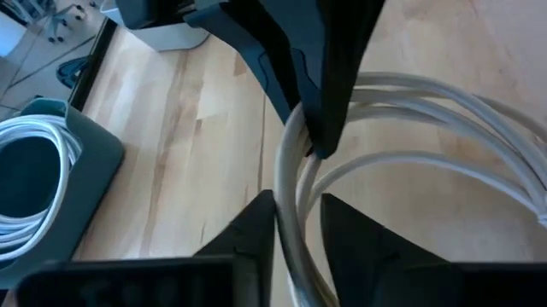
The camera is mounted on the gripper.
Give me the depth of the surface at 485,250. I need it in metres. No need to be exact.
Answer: Somewhere near 0.14 metres.
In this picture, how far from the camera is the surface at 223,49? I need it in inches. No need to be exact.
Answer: 13 inches, roughly.
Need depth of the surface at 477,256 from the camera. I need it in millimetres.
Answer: 145 millimetres or so.
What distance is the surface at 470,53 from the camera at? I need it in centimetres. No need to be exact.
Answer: 19 centimetres, roughly.
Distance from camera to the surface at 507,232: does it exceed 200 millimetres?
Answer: No
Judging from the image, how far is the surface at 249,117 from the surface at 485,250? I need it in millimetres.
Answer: Estimated: 203 millimetres.
